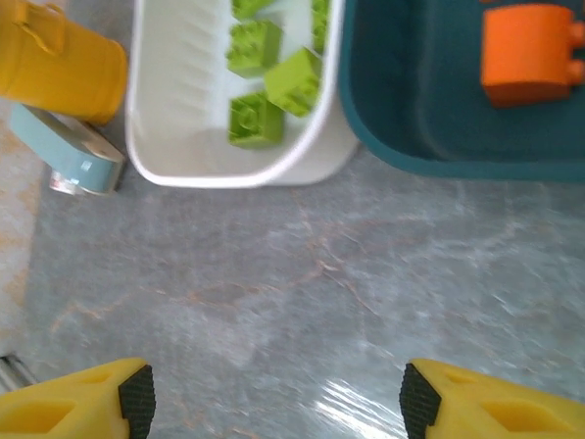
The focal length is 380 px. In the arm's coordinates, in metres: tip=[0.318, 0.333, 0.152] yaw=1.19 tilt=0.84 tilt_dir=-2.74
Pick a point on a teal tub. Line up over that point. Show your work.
Teal tub: pixel (399, 157)
Spot straight below the gripper: (437, 321)
Offset right in the image ≈ 0.008 m (measured in the arm's xy plane; from this camera angle, the point appears left of the landing spot)
Offset up in the image ≈ 0.069 m
Image right, in the arm's axes = (cos(yaw), sin(yaw)) = (cos(1.19), sin(1.19)) = (0.372, 0.928)
Image up, in the arm's axes = (-sin(yaw), cos(yaw)) = (-0.928, 0.372)
Move = offset right × image right + offset up × image up = 0.008 × (0.372, 0.928) + 0.069 × (-0.928, 0.372) = (-0.061, 0.033) m
New position = tip + move = (0.318, 0.333) + (-0.061, 0.033) = (0.257, 0.366) m
Length of the move = √((-0.061)² + 0.033²) = 0.069 m
Already lined up (within 0.02 m)? 0.069 ≥ 0.02, so no
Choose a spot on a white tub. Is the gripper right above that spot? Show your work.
White tub: pixel (242, 179)
Spot straight below the gripper: (437, 321)
Offset right in the image ≈ -0.073 m
Offset up in the image ≈ 0.072 m
Image right, in the arm's axes = (cos(yaw), sin(yaw)) = (cos(1.19), sin(1.19)) = (0.372, 0.928)
Image up, in the arm's axes = (-sin(yaw), cos(yaw)) = (-0.928, 0.372)
Move = offset right × image right + offset up × image up = -0.073 × (0.372, 0.928) + 0.072 × (-0.928, 0.372) = (-0.094, -0.041) m
New position = tip + move = (0.318, 0.333) + (-0.094, -0.041) = (0.224, 0.292) m
Length of the move = √((-0.094)² + (-0.041)²) = 0.103 m
Lined up (within 0.02 m)? 0.103 ≥ 0.02, so no
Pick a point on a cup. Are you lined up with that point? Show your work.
Cup: pixel (51, 59)
Spot straight below the gripper: (437, 321)
Offset right in the image ≈ -0.293 m
Offset up in the image ≈ 0.211 m
Image right, in the arm's axes = (cos(yaw), sin(yaw)) = (cos(1.19), sin(1.19)) = (0.372, 0.928)
Image up, in the arm's axes = (-sin(yaw), cos(yaw)) = (-0.928, 0.372)
Move = offset right × image right + offset up × image up = -0.293 × (0.372, 0.928) + 0.211 × (-0.928, 0.372) = (-0.305, -0.193) m
New position = tip + move = (0.318, 0.333) + (-0.305, -0.193) = (0.013, 0.140) m
Length of the move = √((-0.305)² + (-0.193)²) = 0.361 m
Lined up (within 0.02 m)? 0.361 ≥ 0.02, so no
